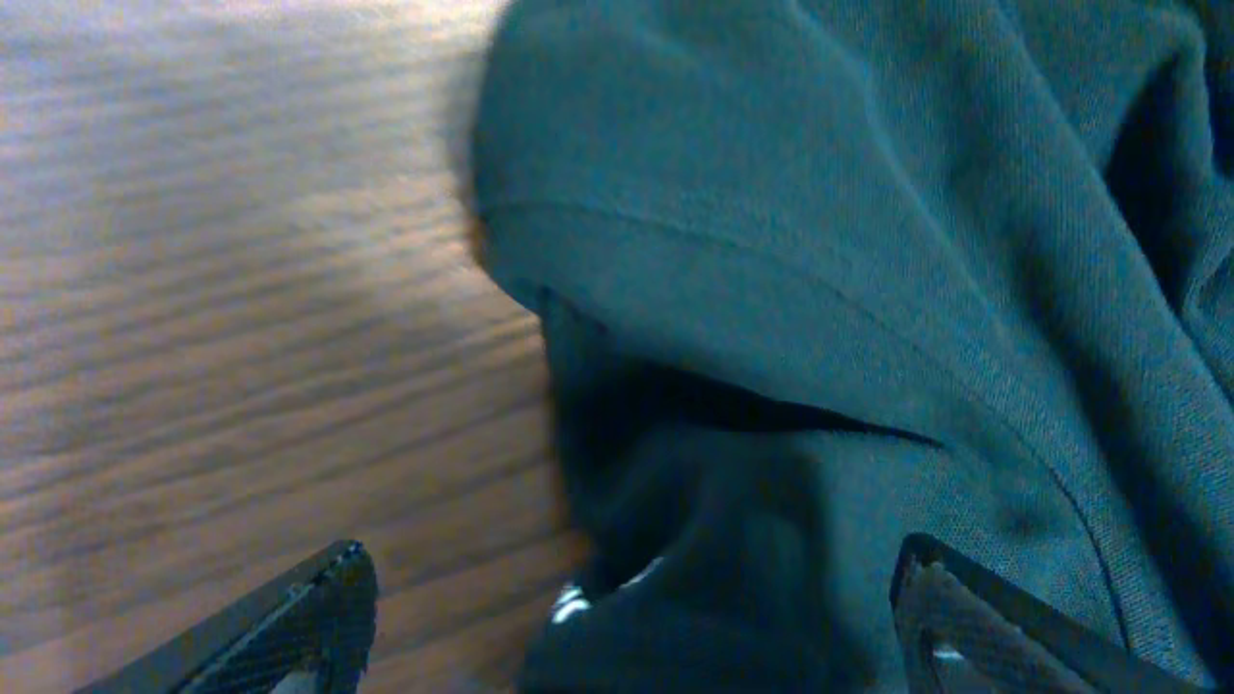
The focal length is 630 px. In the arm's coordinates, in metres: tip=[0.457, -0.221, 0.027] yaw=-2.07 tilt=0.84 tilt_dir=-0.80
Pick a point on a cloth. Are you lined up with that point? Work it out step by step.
Cloth: pixel (858, 213)
Spot straight below the gripper: (561, 568)
Error right in the image: about 0.054 m
Error up in the image: about 0.073 m
Image right, in the arm's axes = (cos(yaw), sin(yaw)) = (cos(-2.07), sin(-2.07)) = (-0.479, -0.878)
Image up, in the arm's axes = (-sin(yaw), cos(yaw)) = (0.878, -0.479)
Move = error right * image right + error up * image up = 0.054 * (-0.479, -0.878) + 0.073 * (0.878, -0.479) = (0.038, -0.082) m
Target = tip + move = (0.457, -0.221) + (0.038, -0.082) = (0.495, -0.303) m
Distance to move = sqrt(0.038^2 + (-0.082)^2) = 0.090 m
Lined up (within 0.02 m)? 0.090 >= 0.02, so no
